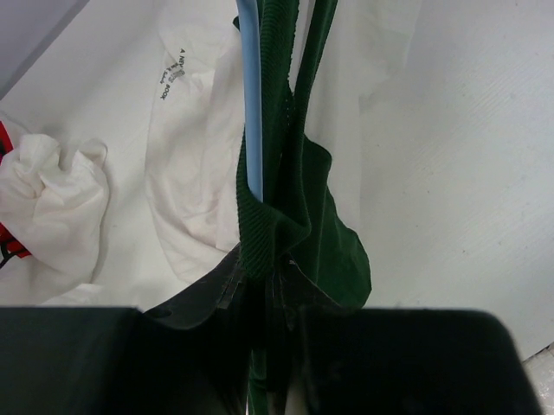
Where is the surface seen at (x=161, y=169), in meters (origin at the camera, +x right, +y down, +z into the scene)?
(-0.147, -0.057, 0.442)

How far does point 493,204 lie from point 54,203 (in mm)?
531

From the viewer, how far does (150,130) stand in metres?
0.440

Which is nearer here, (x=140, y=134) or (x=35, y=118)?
(x=140, y=134)

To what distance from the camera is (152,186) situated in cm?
44.6

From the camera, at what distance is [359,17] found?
378 mm

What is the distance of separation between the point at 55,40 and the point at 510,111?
1.976 feet

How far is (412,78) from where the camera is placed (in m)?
0.376

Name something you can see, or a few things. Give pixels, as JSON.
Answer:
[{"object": "hanger", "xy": [252, 104]}, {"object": "t-shirt", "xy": [317, 215]}]

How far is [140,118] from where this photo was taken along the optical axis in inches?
17.84

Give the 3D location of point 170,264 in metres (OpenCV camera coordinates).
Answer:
(-0.134, 0.068, 0.440)

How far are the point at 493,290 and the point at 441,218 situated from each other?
0.092 metres

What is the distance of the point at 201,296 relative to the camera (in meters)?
0.085

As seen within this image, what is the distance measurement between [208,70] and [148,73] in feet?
0.298

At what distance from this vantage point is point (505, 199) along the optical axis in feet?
1.156

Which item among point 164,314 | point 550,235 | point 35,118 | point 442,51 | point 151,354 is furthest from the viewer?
point 35,118

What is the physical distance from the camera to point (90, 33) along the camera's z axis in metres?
0.475

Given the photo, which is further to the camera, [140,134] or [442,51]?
[140,134]
